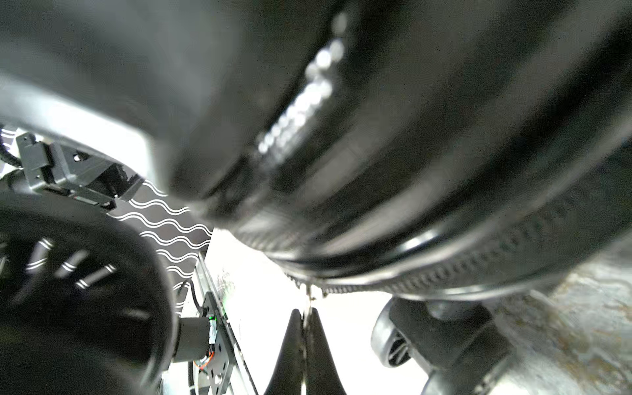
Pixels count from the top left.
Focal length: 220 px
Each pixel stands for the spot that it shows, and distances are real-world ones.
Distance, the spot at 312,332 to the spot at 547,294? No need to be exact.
112 millimetres

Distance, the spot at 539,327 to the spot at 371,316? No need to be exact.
99 millimetres

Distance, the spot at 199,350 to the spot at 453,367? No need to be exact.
86 millimetres

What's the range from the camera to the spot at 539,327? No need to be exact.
103 millimetres

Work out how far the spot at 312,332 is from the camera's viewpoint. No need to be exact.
88 millimetres

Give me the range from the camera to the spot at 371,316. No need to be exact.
176 millimetres

